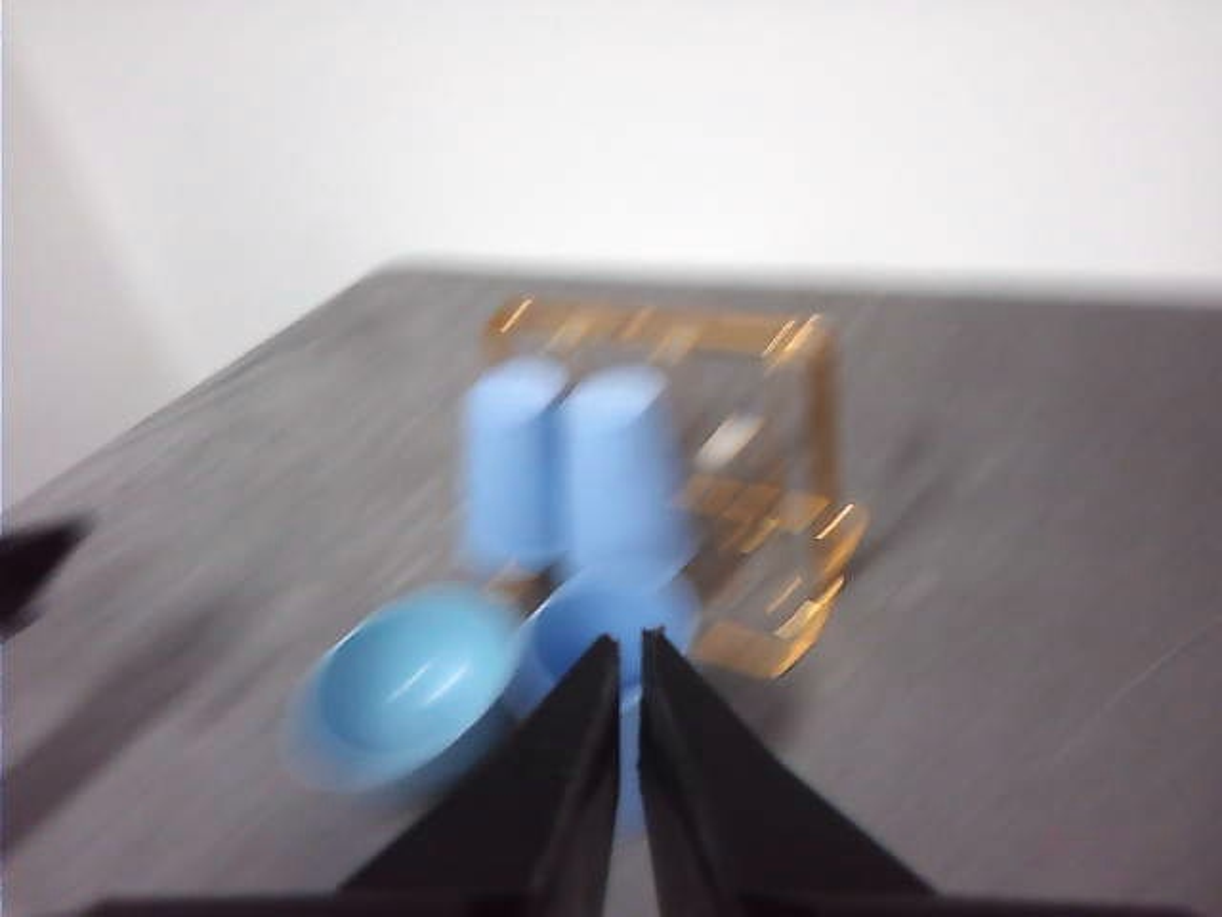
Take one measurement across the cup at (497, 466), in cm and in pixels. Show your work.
Physical size ≈ 6.3 cm
Edges: (462, 465), (558, 468)
Size in pixels = √((558 − 462)² + (468 − 465)²) = 96 px
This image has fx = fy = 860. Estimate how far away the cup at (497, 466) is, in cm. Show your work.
Distance = focal length × physical size / size in pixels = 860 × 6.3 / 96 = 56.4 cm
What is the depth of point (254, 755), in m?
0.53
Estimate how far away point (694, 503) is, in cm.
63.7
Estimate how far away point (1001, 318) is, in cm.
75.6
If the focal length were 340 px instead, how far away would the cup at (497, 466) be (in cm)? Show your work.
Distance = focal length × physical size / size in pixels = 340 × 6.3 / 96 = 22.3 cm
